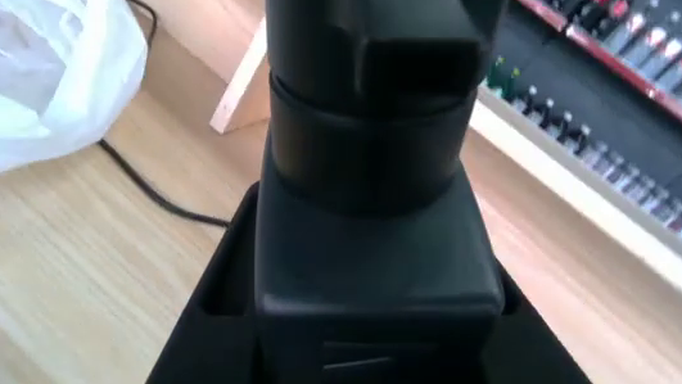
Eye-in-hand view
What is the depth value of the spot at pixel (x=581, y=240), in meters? Maybe 0.434 m.
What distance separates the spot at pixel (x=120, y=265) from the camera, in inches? Approximately 9.6 in.
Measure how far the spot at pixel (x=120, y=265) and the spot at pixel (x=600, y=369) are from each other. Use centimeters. Close to 48.3 cm.
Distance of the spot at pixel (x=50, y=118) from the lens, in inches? The depth is 8.7 in.
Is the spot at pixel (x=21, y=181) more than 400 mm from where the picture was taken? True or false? false
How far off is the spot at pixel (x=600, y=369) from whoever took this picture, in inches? Its depth is about 18.0 in.
